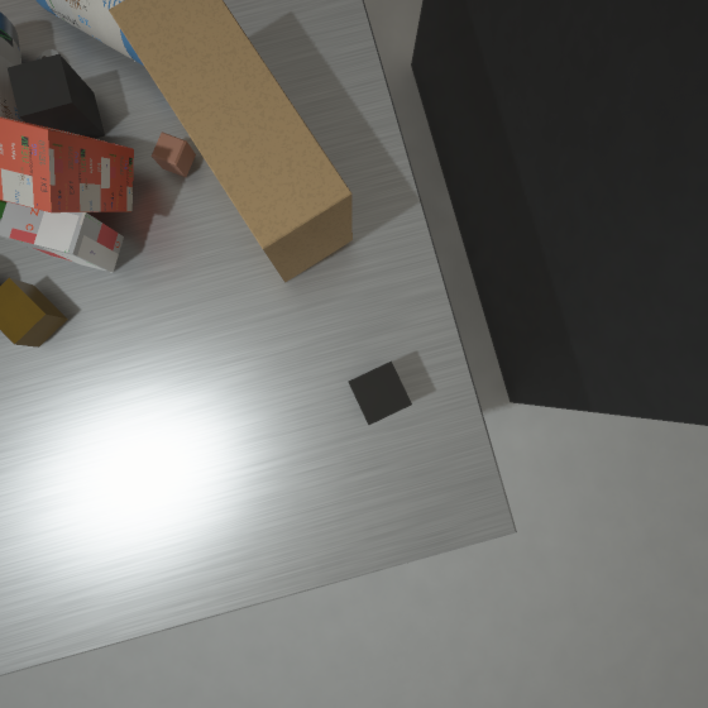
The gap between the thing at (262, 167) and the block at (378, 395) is 94 millimetres.
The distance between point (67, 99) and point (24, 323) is 167 millimetres.
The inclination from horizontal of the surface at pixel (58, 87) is 0 degrees.
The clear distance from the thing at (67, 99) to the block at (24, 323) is 115 millimetres.
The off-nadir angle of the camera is 4 degrees.
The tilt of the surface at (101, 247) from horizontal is 90 degrees.
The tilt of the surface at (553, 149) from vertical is 0 degrees.
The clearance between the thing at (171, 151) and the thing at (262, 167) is 4 millimetres.
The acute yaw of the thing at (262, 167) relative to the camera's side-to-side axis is 57 degrees.
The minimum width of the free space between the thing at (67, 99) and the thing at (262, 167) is 57 millimetres.
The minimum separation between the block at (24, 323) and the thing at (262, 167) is 162 millimetres.
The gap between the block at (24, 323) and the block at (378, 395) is 230 millimetres.
